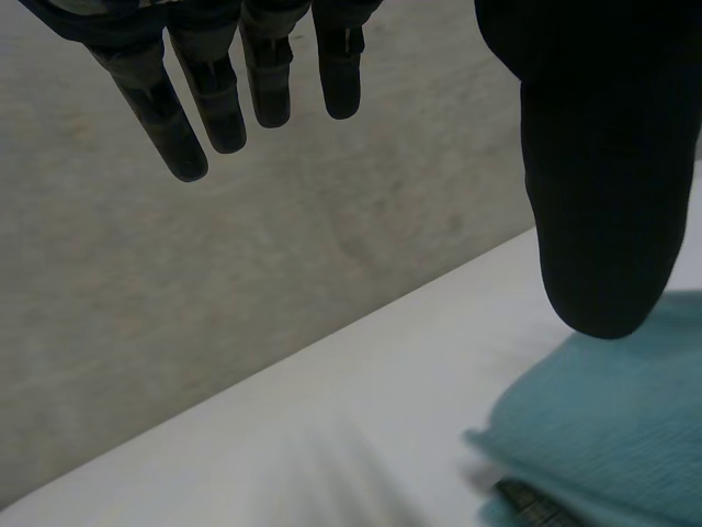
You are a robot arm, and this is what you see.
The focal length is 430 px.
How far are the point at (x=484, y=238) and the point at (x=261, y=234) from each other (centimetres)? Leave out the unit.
38.3

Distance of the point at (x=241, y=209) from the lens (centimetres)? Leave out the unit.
62.0

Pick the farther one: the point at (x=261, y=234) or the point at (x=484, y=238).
point at (x=484, y=238)

